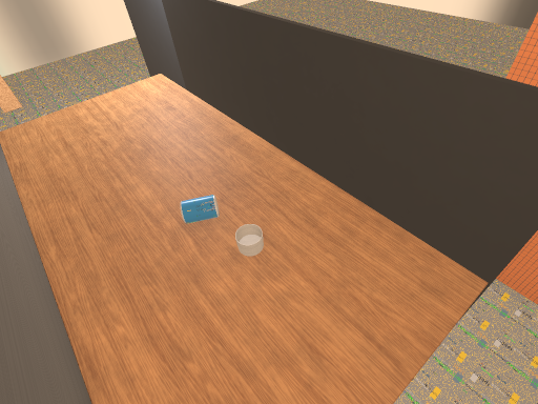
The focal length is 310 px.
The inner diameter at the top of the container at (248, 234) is 7.5 centimeters.
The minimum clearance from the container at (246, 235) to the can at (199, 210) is 10.7 centimeters.
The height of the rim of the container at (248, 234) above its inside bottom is 4.7 centimeters.
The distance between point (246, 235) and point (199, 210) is 16.4 centimeters.
